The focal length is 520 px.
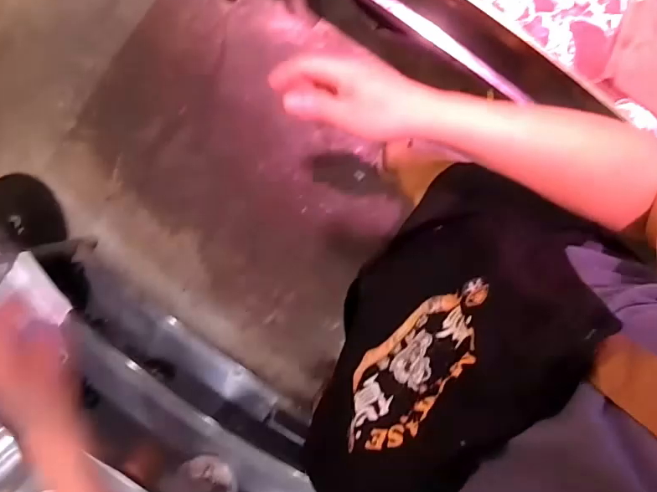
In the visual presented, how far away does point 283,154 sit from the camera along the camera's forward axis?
142.6 centimetres

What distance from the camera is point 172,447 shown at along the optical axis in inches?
41.38

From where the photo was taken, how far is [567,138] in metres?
0.38

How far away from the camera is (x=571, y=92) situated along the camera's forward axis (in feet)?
2.76

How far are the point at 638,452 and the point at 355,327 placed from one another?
374 millimetres

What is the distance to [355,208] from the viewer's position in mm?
1442

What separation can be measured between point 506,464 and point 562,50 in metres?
0.59

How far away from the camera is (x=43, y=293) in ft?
3.49

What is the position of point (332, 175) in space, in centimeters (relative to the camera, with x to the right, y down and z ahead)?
(1.0, -19.6, 143.3)

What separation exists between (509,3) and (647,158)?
1.204ft

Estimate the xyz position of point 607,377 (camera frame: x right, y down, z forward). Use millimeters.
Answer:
(126, 65, 207)

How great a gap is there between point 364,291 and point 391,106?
23.2 centimetres

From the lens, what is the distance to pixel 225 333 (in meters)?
1.50

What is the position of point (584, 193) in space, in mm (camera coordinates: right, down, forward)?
(208, -39, 381)

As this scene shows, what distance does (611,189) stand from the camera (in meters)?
0.37

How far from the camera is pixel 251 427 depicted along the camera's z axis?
1420 millimetres

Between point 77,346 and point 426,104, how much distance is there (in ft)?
3.25
